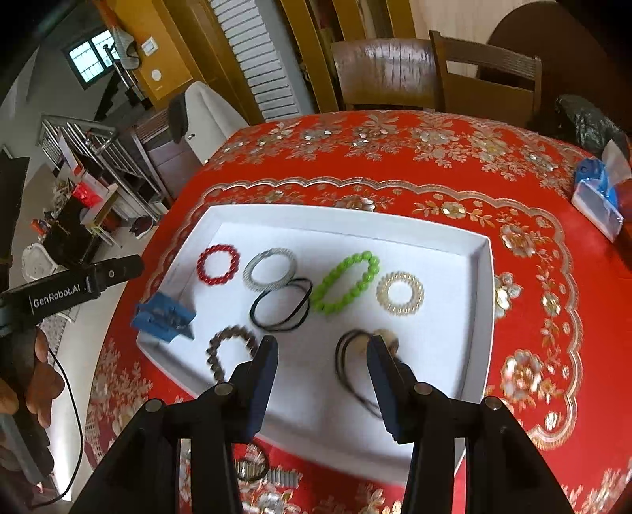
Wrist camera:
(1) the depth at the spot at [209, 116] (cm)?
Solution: It's about 61.6 centimeters away.
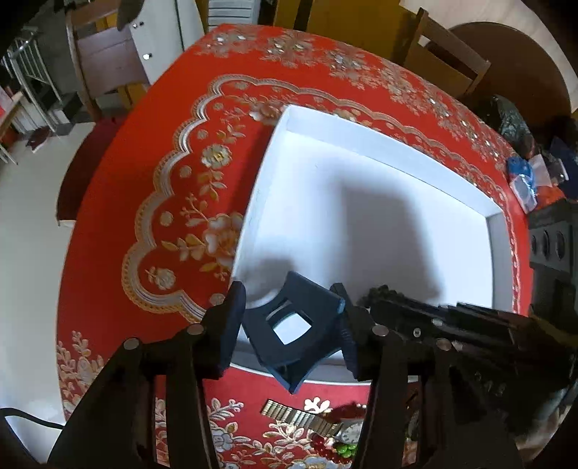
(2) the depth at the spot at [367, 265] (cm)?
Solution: It's about 17.4 centimeters away.
